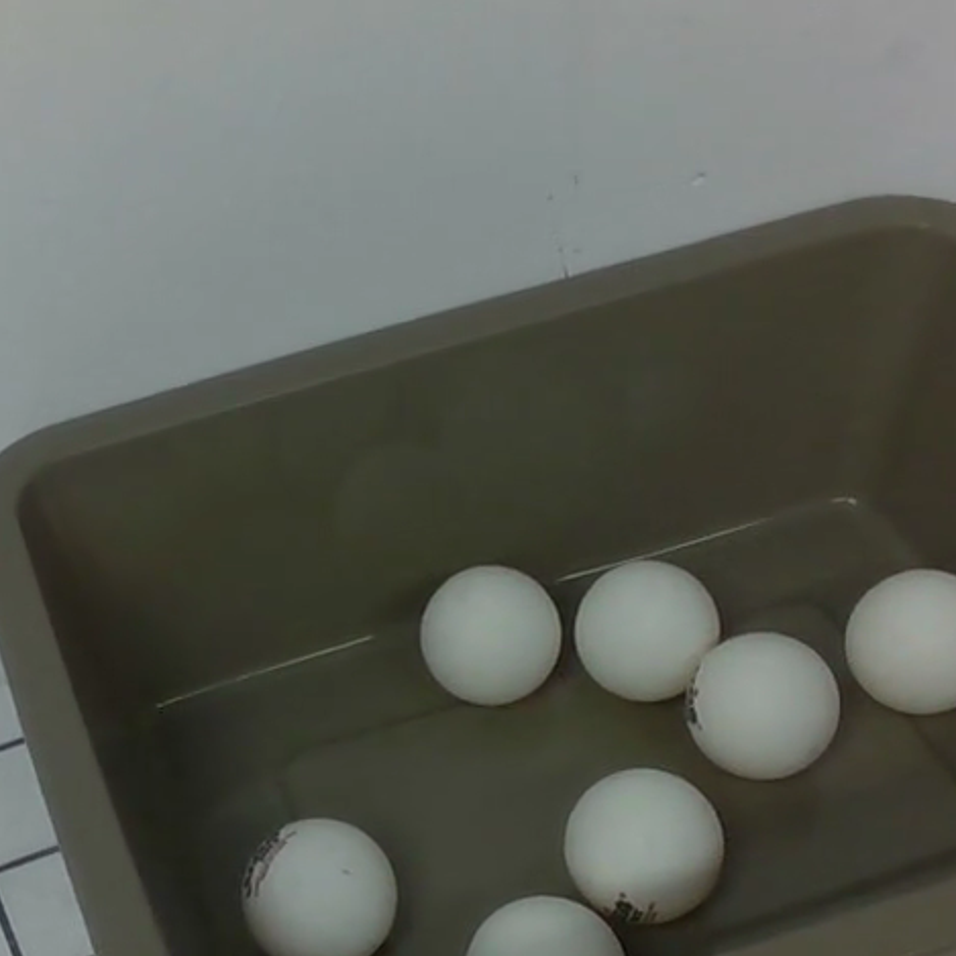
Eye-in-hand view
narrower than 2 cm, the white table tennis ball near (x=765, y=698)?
No.
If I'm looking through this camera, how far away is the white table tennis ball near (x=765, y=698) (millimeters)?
Roughly 488 mm.
